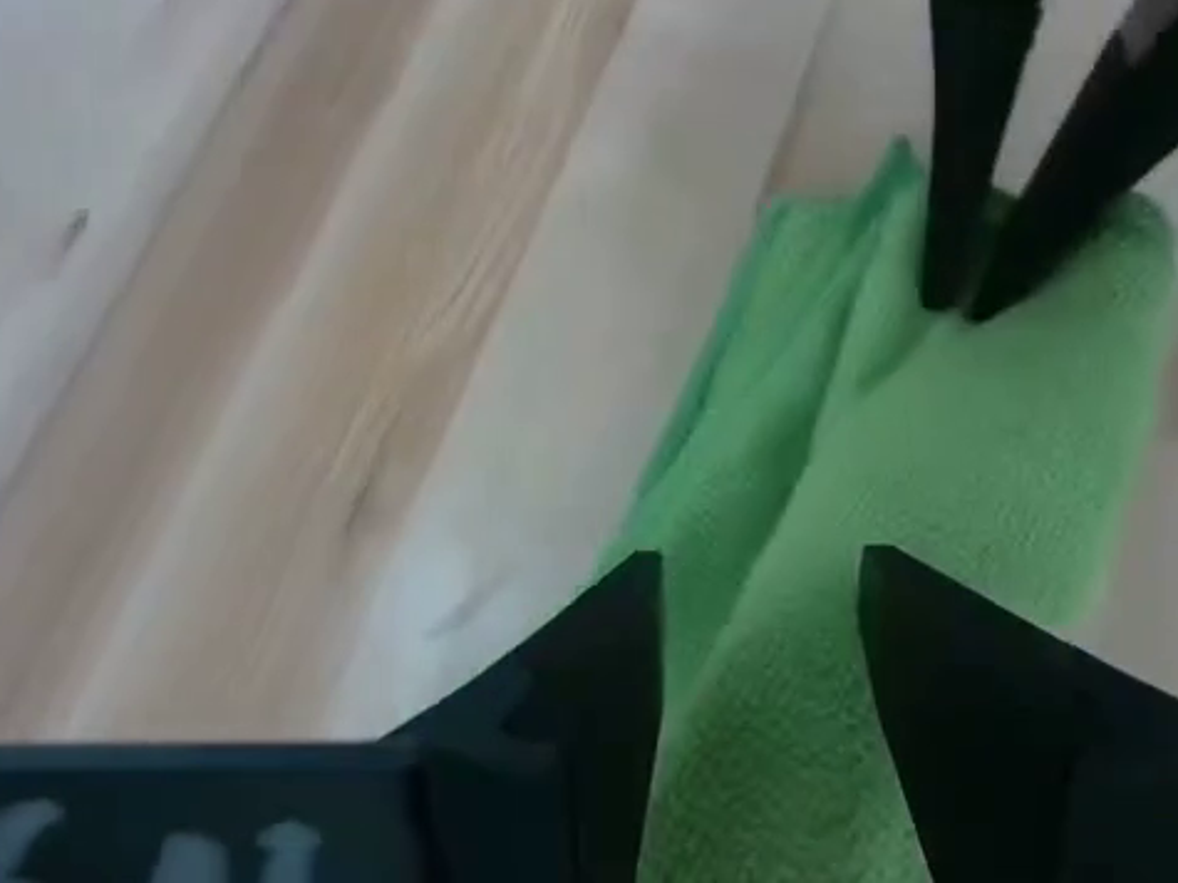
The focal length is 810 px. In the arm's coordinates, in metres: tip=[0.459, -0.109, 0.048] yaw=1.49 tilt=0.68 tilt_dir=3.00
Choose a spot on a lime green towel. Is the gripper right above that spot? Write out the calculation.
Lime green towel: pixel (889, 425)
Where the gripper would land: (729, 621)
Error right in the picture ~ 0.030 m
Error up in the picture ~ 0.036 m
Picture right, in the arm's axes = (cos(yaw), sin(yaw)) = (cos(1.49), sin(1.49)) = (0.081, 0.997)
Picture up, in the arm's axes = (-sin(yaw), cos(yaw)) = (-0.997, 0.081)
Move = error right * picture right + error up * picture up = 0.030 * (0.081, 0.997) + 0.036 * (-0.997, 0.081) = (-0.033, 0.033) m
Goal = tip + move = (0.459, -0.109) + (-0.033, 0.033) = (0.426, -0.076) m
Length of the move = sqrt((-0.033)**2 + 0.033**2) = 0.047 m
Lined up (within 0.02 m)? 0.047 >= 0.02, so no
